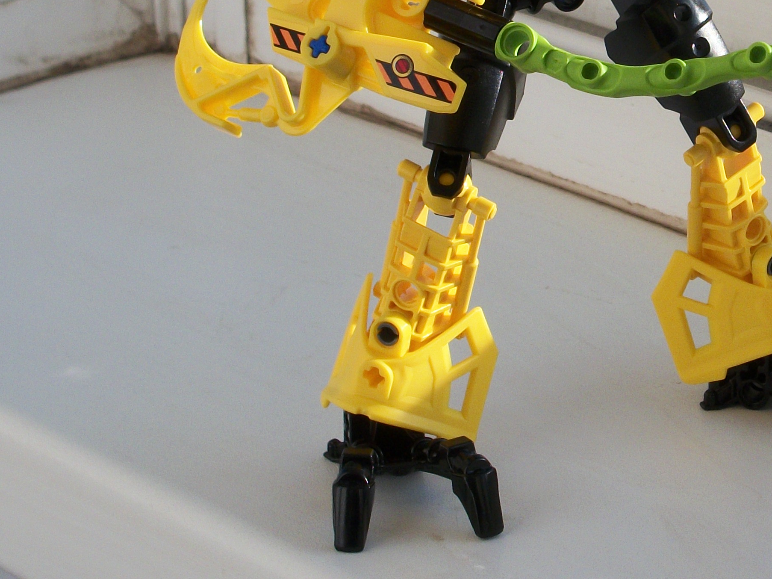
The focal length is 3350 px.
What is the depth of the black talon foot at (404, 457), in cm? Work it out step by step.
Edges: (333, 486), (498, 486)
Real size ≈ 3.3 cm
Size in pixels = 498 − 333 = 165 px
Distance from the camera = focal length × real size ÷ size in pixels = 3350 × 3.3 ÷ 165 = 67.0 cm
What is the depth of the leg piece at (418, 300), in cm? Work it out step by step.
Edges: (470, 178), (398, 426)
Real size ≈ 5.2 cm
Size in pixels = √((470 − 398)² + (426 − 178)²) = 258 px
Distance from the camera = focal length × real size ÷ size in pixels = 3350 × 5.2 ÷ 258 = 67.5 cm
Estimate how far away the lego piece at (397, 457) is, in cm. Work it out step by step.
Edges: (333, 484), (498, 484)
Real size ≈ 3.3 cm
Size in pixels = 498 − 333 = 165 px
Distance from the camera = focal length × real size ÷ size in pixels = 3350 × 3.3 ÷ 165 = 67.0 cm
